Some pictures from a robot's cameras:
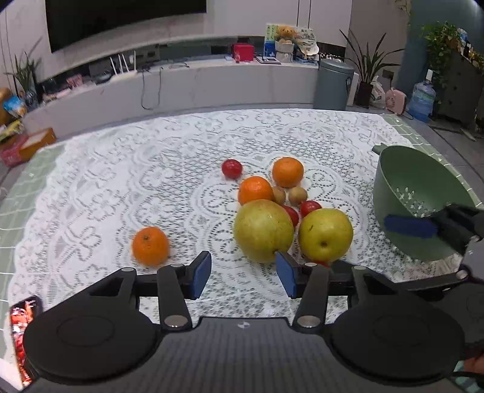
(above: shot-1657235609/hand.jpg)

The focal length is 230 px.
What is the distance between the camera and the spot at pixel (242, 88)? 143.6 centimeters.
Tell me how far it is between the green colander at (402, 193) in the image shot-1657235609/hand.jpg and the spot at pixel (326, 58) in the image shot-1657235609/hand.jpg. 168.8 centimeters.
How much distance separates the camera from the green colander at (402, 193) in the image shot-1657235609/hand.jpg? 33.1 centimeters.
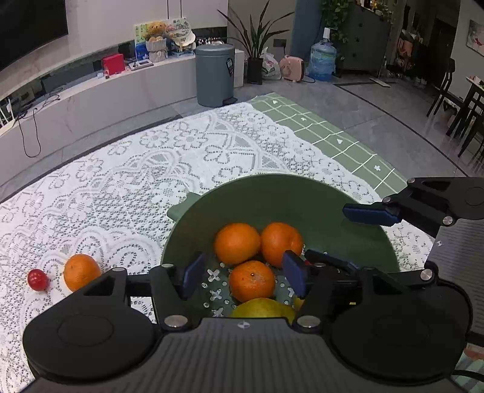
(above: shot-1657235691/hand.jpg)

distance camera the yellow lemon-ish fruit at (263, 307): 15.9 centimeters.
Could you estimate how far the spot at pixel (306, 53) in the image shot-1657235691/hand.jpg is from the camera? 202.2 centimeters.
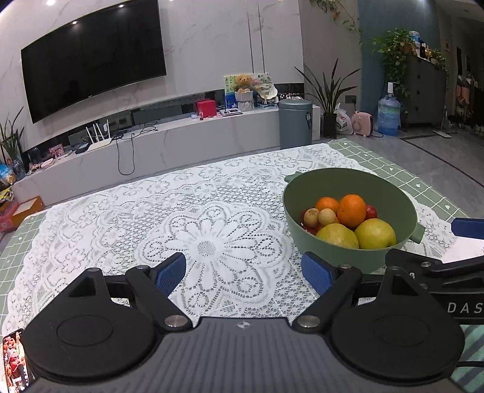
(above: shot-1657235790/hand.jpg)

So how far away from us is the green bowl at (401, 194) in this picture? 28.6 centimeters.
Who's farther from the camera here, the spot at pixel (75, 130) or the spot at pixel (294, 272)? The spot at pixel (75, 130).
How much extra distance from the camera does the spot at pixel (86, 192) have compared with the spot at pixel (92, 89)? 20.8 centimeters.
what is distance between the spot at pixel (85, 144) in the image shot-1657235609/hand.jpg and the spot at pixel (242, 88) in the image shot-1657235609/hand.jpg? 125.3 centimeters.
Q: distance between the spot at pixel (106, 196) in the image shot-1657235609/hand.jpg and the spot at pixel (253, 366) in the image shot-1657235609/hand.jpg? 35.8 centimeters.
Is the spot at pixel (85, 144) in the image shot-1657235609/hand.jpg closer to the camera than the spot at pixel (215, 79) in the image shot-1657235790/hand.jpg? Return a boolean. True
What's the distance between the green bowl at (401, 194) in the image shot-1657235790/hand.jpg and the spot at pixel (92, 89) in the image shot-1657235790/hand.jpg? 186.4 centimeters.
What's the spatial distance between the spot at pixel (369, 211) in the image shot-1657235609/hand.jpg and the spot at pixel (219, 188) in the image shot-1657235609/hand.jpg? 23.1 centimeters.
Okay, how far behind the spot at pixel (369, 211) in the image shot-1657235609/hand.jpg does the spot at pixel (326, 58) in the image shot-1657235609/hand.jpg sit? 117.7 centimeters.
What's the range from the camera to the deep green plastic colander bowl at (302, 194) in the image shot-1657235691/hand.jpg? 22.8 centimeters.
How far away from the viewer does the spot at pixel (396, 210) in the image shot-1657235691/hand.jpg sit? 13.8 centimeters.
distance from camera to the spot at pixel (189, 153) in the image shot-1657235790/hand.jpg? 160.5 centimeters.
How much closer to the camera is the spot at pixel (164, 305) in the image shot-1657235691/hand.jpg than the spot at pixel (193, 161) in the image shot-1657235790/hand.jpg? 157.7 centimeters.
